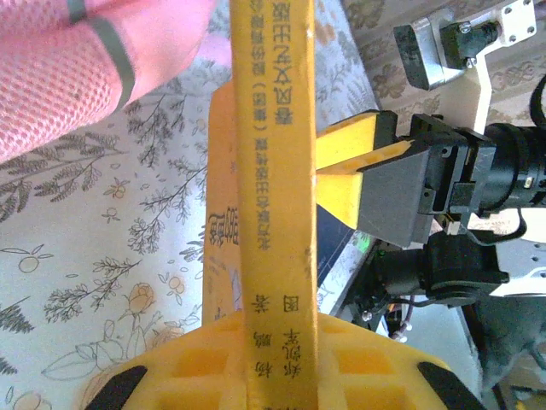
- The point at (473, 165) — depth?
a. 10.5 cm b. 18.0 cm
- b
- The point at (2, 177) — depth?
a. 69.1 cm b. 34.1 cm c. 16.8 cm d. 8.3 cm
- c
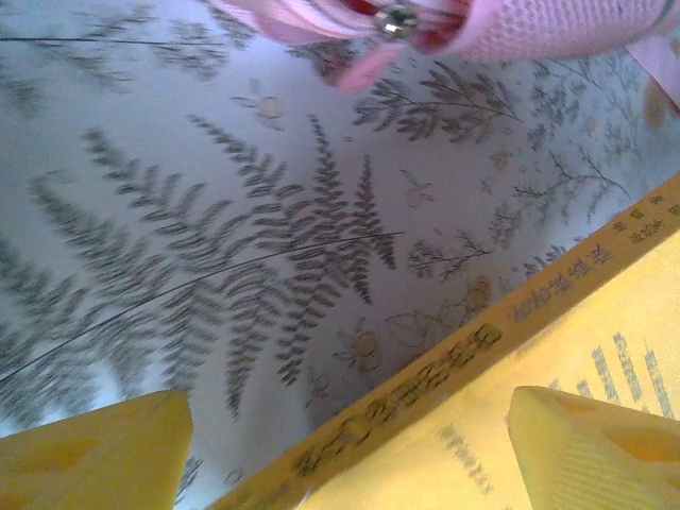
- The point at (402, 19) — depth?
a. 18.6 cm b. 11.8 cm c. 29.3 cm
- b
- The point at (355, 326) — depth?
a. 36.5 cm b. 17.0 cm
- b
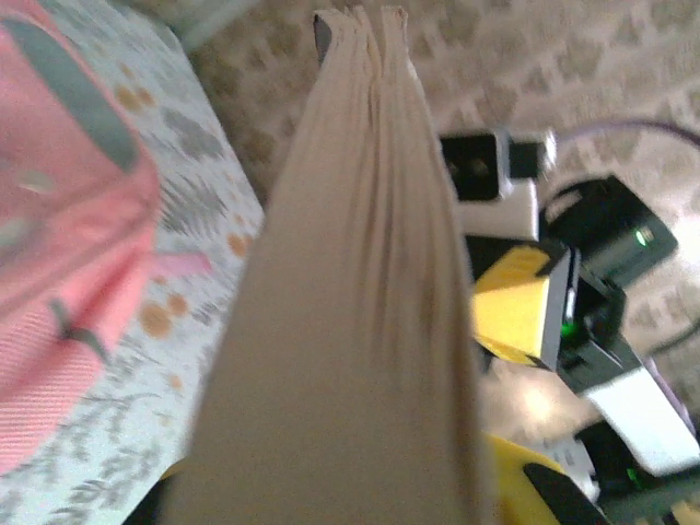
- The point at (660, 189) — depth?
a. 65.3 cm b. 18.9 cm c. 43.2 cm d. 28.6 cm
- a
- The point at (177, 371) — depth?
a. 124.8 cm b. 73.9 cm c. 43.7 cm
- c
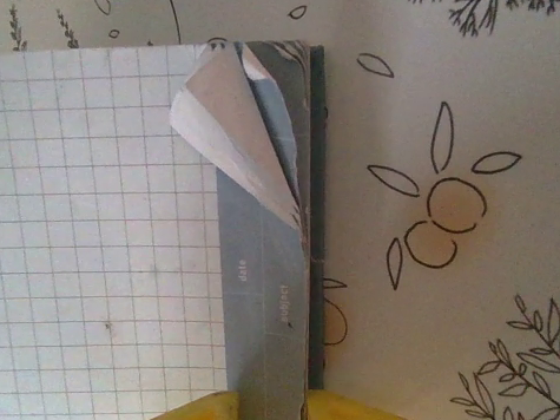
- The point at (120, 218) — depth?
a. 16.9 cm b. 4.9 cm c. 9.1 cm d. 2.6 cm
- c
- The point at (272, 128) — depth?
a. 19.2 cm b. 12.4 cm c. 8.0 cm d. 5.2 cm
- c
